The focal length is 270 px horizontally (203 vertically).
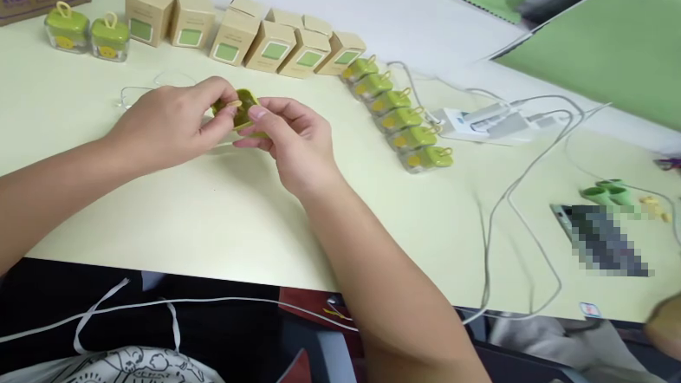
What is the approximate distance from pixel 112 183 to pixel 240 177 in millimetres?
162

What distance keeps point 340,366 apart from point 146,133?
0.466 m

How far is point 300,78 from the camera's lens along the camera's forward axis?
1.564 ft

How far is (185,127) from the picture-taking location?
19.2cm

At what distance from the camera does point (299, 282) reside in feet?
1.041

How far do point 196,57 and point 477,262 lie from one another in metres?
0.567

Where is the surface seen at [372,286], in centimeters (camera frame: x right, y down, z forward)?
(2.4, 11.8, 30.5)

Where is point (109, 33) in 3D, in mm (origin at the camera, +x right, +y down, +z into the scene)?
(-255, -254, 241)

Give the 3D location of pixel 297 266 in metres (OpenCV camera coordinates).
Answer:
(-0.047, 0.111, 0.324)

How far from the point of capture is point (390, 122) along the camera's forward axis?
51.9 centimetres

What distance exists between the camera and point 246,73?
407 mm

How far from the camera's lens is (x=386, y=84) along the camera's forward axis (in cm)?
53.0

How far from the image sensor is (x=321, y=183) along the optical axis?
0.273 meters

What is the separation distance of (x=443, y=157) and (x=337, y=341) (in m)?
0.388

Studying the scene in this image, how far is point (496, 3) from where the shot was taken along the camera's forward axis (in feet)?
2.058

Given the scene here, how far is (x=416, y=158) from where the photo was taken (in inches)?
20.09
